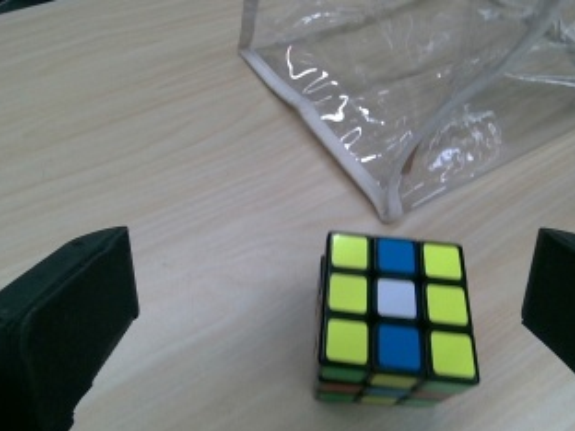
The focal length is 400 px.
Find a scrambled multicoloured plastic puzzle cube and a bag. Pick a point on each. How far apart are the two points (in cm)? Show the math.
Scrambled multicoloured plastic puzzle cube: at (397, 356), depth ≈ 14.0 cm
Bag: at (432, 85), depth ≈ 30.7 cm
Gap in the image plane ≈ 16.7 cm
Depth gap = 30.7 − 14.0 = 16.7 cm
Total distance = √(gap in the image plane² + depth gap²) = √(16.7² + 16.7²) = 23.6 cm
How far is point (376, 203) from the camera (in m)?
0.247
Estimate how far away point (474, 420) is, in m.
0.180
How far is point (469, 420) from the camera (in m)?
0.180
